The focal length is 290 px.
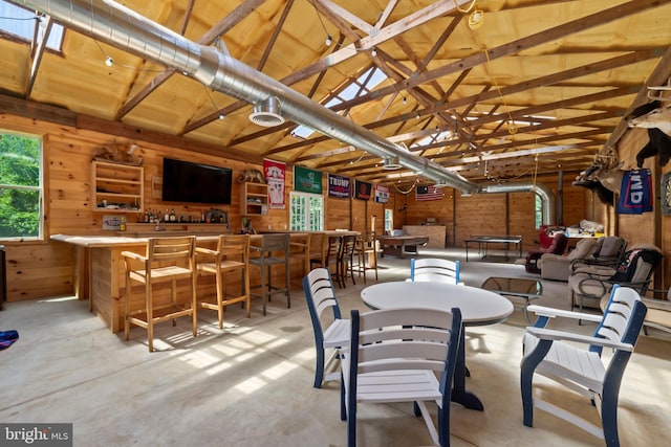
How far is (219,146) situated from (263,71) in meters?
2.37

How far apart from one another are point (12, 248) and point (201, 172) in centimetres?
302

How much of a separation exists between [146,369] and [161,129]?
15.9 ft

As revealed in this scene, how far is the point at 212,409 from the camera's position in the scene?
5.98 feet

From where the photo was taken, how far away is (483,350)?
2730 mm

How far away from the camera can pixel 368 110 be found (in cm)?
701

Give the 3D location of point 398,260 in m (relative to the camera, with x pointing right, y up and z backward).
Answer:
(1.97, -1.14, -9.11)

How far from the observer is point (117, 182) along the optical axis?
504 cm

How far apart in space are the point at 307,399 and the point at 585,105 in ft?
22.1

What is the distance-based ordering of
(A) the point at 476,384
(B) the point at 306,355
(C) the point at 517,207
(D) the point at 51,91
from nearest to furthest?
(A) the point at 476,384, (B) the point at 306,355, (D) the point at 51,91, (C) the point at 517,207

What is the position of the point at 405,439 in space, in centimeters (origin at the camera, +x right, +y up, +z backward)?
(38, -117, -159)

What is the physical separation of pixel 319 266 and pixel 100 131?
436 cm

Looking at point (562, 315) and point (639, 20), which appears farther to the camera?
point (639, 20)

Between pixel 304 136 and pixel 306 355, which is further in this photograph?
pixel 304 136

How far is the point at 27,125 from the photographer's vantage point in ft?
14.1

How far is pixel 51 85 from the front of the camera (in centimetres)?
423

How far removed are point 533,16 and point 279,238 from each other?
388 cm

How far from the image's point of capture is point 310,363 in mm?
2424

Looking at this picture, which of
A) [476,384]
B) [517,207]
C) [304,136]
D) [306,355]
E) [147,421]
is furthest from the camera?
[517,207]

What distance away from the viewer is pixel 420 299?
192cm

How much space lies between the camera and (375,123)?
5.72m

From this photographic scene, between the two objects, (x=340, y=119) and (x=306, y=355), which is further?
(x=340, y=119)

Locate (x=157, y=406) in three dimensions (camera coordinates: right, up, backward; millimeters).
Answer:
(-1119, -1155, -1849)
